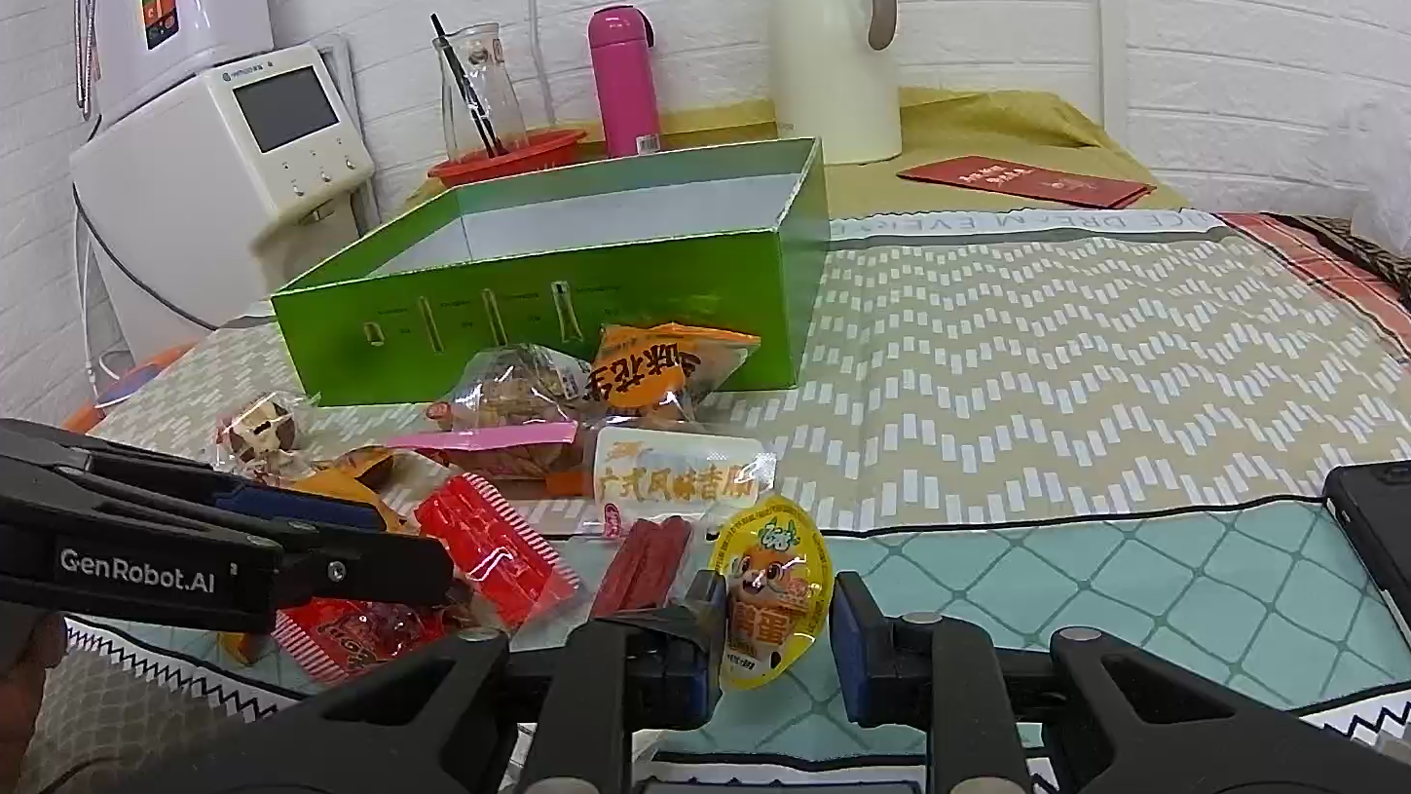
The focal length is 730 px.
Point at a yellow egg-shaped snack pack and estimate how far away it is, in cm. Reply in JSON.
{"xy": [773, 593], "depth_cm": 13.9}
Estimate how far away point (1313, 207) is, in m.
0.756
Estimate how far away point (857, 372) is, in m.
0.311
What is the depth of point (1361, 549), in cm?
17.0
